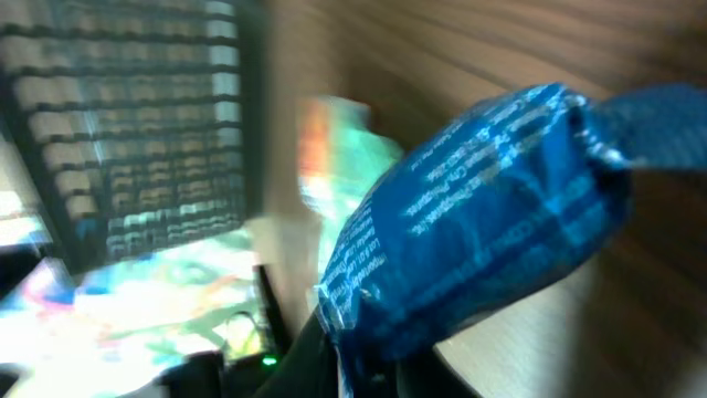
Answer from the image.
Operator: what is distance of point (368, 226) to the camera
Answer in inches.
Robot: Maybe 3.0 in.
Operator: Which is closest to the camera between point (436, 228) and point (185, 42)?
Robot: Point (436, 228) is closer.
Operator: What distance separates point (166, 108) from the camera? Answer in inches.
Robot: Maybe 16.1 in.
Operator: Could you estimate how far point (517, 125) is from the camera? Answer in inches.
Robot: Somewhere near 2.5 in.
